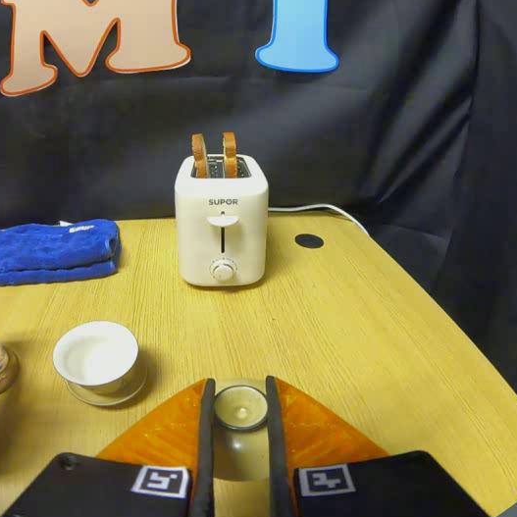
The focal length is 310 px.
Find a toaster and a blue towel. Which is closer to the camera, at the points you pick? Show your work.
Toaster: pixel (222, 203), depth ~ 38.4 cm
Blue towel: pixel (33, 252), depth ~ 47.2 cm
Comparison: 38.4 < 47.2
Closer to the camera: toaster
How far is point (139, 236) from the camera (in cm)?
60.1
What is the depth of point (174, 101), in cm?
53.2
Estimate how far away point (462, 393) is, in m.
0.272
